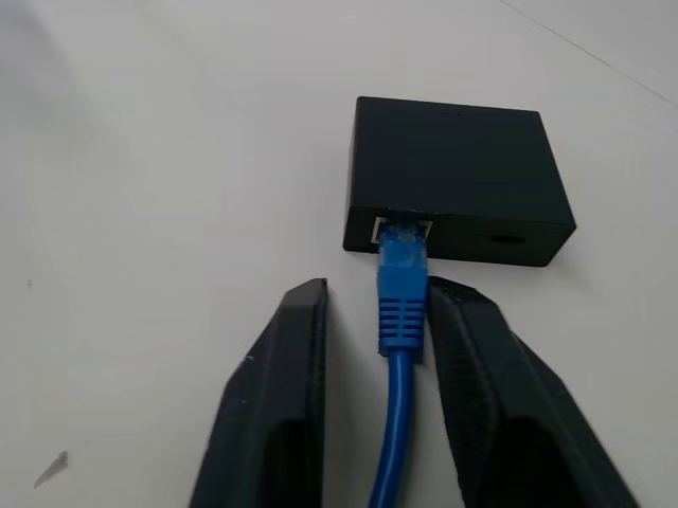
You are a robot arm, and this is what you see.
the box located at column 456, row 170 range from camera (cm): 10
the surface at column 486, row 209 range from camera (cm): 10
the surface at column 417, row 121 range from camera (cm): 11
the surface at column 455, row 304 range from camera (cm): 8
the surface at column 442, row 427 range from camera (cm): 9
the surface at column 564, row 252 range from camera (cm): 11
